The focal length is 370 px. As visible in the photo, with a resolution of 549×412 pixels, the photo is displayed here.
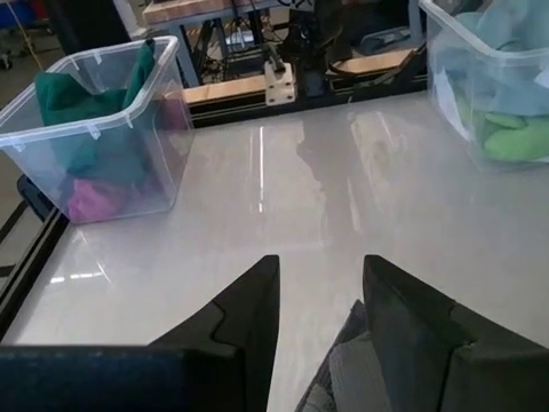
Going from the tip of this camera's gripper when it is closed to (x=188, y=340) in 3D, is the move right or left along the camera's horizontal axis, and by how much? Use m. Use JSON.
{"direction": "left", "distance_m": 0.029}

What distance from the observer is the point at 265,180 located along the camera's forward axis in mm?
512

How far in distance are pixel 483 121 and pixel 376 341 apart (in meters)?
0.413

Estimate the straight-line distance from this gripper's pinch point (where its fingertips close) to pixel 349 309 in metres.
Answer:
0.250

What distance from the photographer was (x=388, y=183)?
459 mm

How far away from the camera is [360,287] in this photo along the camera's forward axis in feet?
1.168

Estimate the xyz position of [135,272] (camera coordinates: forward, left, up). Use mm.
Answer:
(430, 158, -77)

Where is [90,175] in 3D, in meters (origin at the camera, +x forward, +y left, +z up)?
(0.451, 0.218, 0.036)

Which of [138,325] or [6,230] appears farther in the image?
[6,230]

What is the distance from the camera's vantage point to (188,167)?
0.573 metres

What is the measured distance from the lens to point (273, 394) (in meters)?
0.298

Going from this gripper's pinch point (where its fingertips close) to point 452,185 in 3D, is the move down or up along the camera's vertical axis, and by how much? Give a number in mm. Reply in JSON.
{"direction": "up", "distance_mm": 44}

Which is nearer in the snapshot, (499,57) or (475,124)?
(499,57)

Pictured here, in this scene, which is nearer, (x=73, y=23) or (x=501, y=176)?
(x=501, y=176)

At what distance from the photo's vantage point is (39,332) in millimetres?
393

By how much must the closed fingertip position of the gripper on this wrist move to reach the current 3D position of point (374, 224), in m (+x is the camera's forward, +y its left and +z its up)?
(0.304, -0.098, -0.001)

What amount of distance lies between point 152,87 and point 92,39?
3087 millimetres

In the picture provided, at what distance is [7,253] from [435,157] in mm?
2179

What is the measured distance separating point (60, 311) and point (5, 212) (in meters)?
2.277

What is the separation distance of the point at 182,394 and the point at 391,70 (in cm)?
66.5

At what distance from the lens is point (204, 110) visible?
69.5 centimetres

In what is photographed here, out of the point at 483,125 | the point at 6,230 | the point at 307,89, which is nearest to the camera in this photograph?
the point at 483,125

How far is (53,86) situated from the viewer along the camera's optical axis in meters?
0.467

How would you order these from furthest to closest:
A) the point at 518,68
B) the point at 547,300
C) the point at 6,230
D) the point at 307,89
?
the point at 6,230 > the point at 307,89 > the point at 518,68 > the point at 547,300

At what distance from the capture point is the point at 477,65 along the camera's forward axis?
0.387 metres

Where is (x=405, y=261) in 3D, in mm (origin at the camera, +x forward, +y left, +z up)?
(367, -132, -56)

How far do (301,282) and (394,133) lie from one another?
0.945 feet
